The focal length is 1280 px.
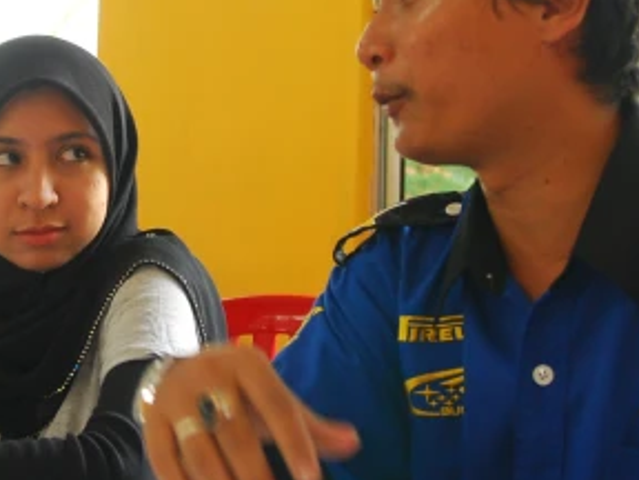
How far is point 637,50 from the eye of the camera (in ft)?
4.34

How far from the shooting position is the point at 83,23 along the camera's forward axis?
374 cm

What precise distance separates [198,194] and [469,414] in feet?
7.04

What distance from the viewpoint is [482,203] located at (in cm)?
130

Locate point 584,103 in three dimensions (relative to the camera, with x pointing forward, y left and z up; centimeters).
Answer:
(129, -25, 13)

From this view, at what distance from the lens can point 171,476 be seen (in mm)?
956

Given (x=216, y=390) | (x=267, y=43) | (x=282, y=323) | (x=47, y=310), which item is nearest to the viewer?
(x=216, y=390)

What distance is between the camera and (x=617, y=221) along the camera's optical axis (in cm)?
117

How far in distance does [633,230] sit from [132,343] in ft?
1.76

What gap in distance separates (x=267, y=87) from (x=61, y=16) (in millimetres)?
960

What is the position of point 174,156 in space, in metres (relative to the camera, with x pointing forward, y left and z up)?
(3.34, 0.38, 0.22)

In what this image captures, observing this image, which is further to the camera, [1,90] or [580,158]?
[1,90]

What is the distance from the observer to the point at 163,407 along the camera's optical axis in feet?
3.14

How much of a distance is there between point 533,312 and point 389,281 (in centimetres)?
17

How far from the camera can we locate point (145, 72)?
339 cm

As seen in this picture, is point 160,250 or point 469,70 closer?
point 469,70

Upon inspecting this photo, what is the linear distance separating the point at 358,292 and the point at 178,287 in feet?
0.86

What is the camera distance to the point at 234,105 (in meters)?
3.23

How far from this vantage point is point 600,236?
1164 millimetres

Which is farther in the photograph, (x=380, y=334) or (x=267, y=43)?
(x=267, y=43)

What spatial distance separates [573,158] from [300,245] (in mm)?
1857

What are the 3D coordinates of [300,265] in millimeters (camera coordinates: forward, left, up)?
(3108, 48, -61)

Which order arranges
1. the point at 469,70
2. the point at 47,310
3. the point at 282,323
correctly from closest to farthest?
the point at 469,70 → the point at 47,310 → the point at 282,323
